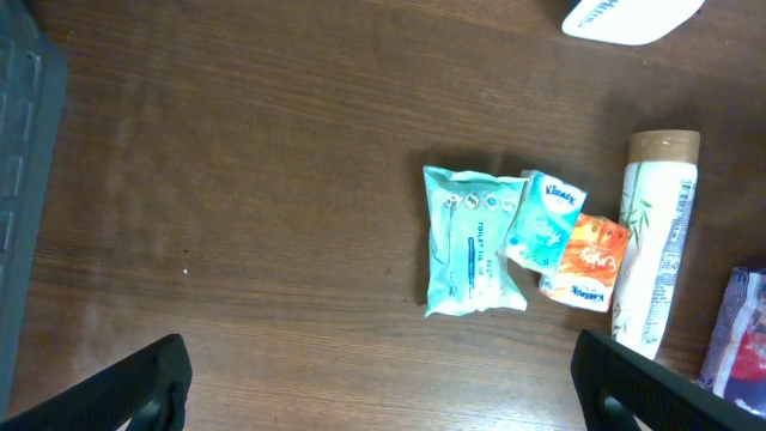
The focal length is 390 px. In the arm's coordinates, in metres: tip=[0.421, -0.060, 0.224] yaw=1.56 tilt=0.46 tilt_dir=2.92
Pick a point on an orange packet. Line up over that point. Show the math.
Orange packet: pixel (581, 286)
Where the gripper would land: (354, 254)
Offset right in the picture ≈ 0.189 m
Offset up in the picture ≈ -0.025 m
Picture right, in the arm's axes = (cos(yaw), sin(yaw)) = (cos(1.56), sin(1.56)) = (0.011, 1.000)
Picture up, in the arm's axes = (-sin(yaw), cos(yaw)) = (-1.000, 0.011)
Move = offset right × picture right + offset up × picture up = 0.189 × (0.011, 1.000) + (-0.025) × (-1.000, 0.011) = (0.027, 0.189) m
Target = tip + move = (0.421, -0.060) + (0.027, 0.189) = (0.448, 0.129) m
Distance to move = √(0.027² + 0.189²) = 0.191 m
Already lined up (within 0.02 m)? 0.191 ≥ 0.02, so no
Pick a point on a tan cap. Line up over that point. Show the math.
Tan cap: pixel (658, 145)
Where the gripper would land: (354, 254)
Offset right in the picture ≈ 0.243 m
Offset up in the picture ≈ 0.092 m
Picture right, in the arm's axes = (cos(yaw), sin(yaw)) = (cos(1.56), sin(1.56)) = (0.011, 1.000)
Picture up, in the arm's axes = (-sin(yaw), cos(yaw)) = (-1.000, 0.011)
Move = offset right × picture right + offset up × picture up = 0.243 × (0.011, 1.000) + 0.092 × (-1.000, 0.011) = (-0.089, 0.244) m
Target = tip + move = (0.421, -0.060) + (-0.089, 0.244) = (0.332, 0.184) m
Distance to move = √((-0.089)² + 0.244²) = 0.260 m
Already lined up (within 0.02 m)? 0.260 ≥ 0.02, so no
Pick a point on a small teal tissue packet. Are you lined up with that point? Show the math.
Small teal tissue packet: pixel (472, 196)
Where the gripper would land: (354, 254)
Offset right in the picture ≈ 0.090 m
Offset up in the picture ≈ 0.048 m
Picture right, in the arm's axes = (cos(yaw), sin(yaw)) = (cos(1.56), sin(1.56)) = (0.011, 1.000)
Picture up, in the arm's axes = (-sin(yaw), cos(yaw)) = (-1.000, 0.011)
Move = offset right × picture right + offset up × picture up = 0.090 × (0.011, 1.000) + 0.048 × (-1.000, 0.011) = (-0.047, 0.091) m
Target = tip + move = (0.421, -0.060) + (-0.047, 0.091) = (0.374, 0.031) m
Distance to move = √((-0.047)² + 0.091²) = 0.102 m
Lined up (within 0.02 m)? 0.102 ≥ 0.02, so no
